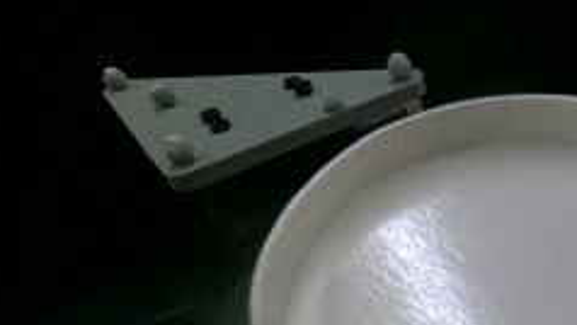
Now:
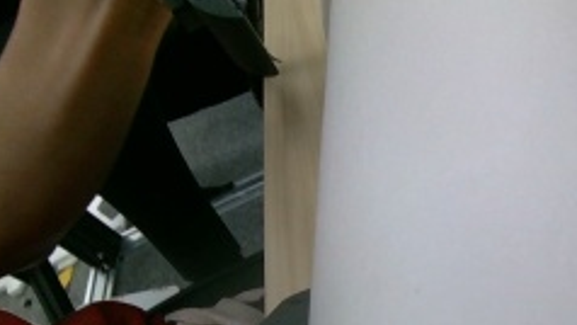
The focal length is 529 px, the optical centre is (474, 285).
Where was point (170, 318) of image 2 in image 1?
out of view
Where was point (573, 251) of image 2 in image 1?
out of view
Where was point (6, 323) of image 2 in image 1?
out of view
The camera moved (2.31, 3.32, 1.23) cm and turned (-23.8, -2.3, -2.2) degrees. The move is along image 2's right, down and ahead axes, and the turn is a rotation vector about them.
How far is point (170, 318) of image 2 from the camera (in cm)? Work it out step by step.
In image 1: out of view, so can't triangulate
Estimated depth ≈ 34.8 cm
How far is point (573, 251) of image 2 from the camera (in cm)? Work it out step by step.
In image 1: out of view, so can't triangulate
Estimated depth ≈ 5.6 cm
